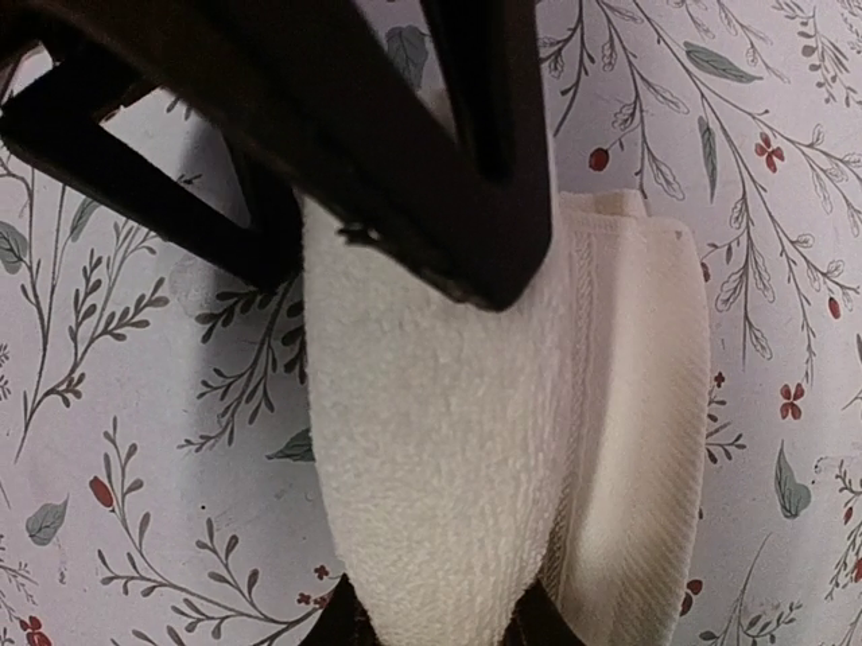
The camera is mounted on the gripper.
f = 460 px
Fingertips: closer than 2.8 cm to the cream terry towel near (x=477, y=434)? No.
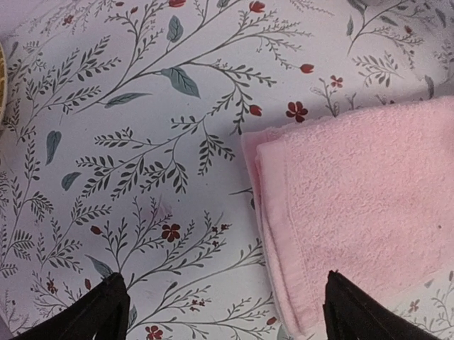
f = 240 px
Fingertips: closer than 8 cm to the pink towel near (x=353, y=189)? No.
